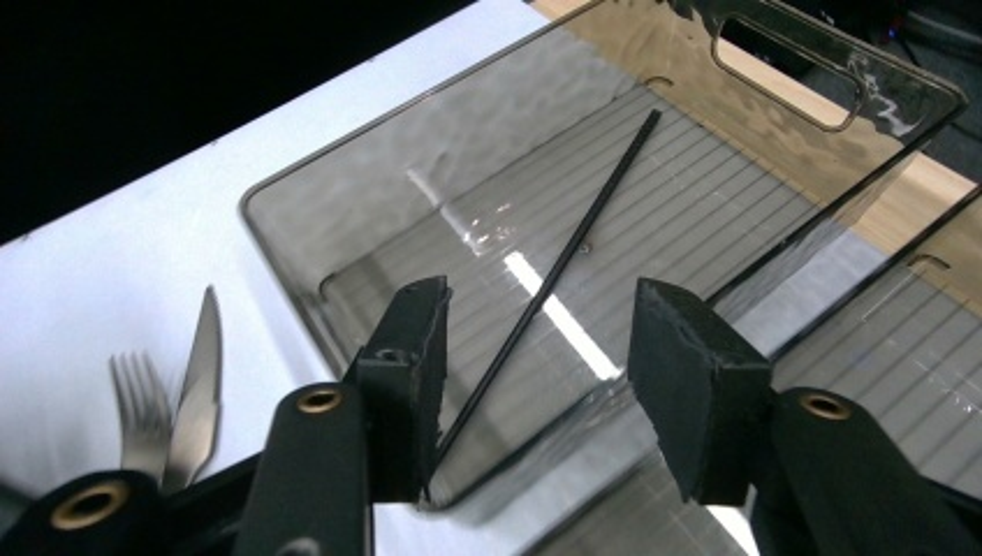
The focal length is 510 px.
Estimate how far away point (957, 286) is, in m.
0.23
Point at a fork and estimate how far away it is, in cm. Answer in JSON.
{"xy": [142, 394], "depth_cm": 24.7}
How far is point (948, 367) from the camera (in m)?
0.22
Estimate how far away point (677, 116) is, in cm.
30.5
